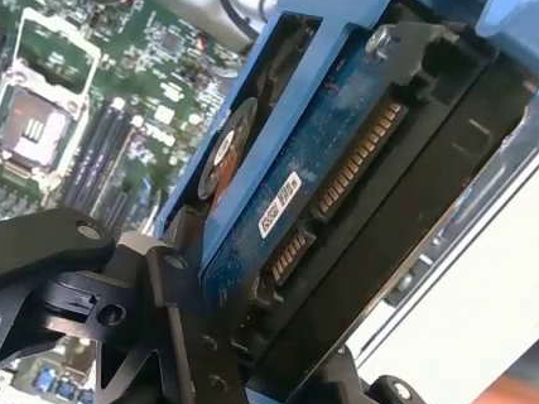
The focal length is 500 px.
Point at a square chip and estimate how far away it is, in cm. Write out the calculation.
Location: (33, 129)
Edges: (17, 163), (44, 99)
Size in the image = sqrt((44 - 17)**2 + (163 - 99)**2) = 69 px
Physical size ~ 6.6 cm
Distance from the camera = focal length * physical size / size in the image = 500 * 6.6 / 69 = 47.8 cm
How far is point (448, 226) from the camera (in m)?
0.36
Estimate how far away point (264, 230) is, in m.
0.11
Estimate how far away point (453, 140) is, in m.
0.09
